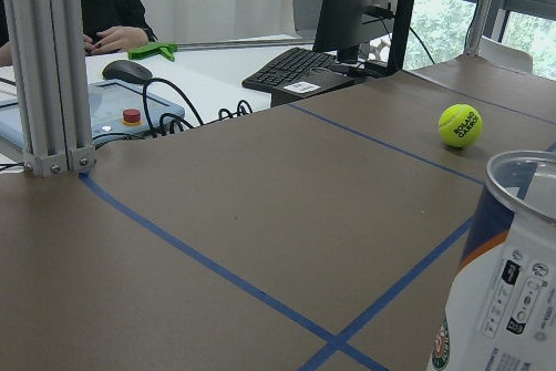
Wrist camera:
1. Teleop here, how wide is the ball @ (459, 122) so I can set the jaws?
6.6 centimeters.
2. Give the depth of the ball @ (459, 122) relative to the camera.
79.4 centimeters.
